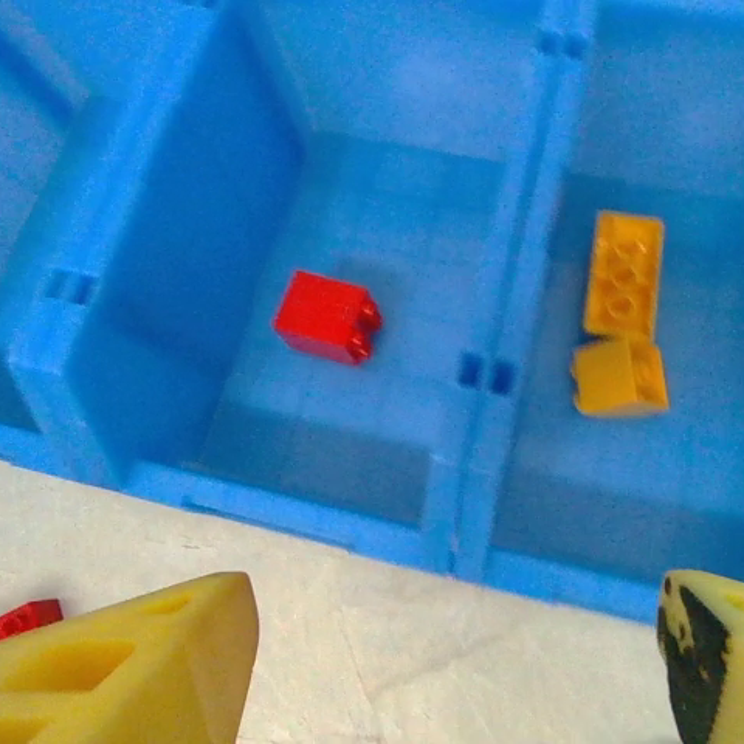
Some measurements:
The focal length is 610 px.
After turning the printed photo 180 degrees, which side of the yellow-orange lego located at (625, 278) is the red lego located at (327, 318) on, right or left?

right

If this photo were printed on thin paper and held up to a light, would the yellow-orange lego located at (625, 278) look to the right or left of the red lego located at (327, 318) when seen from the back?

left

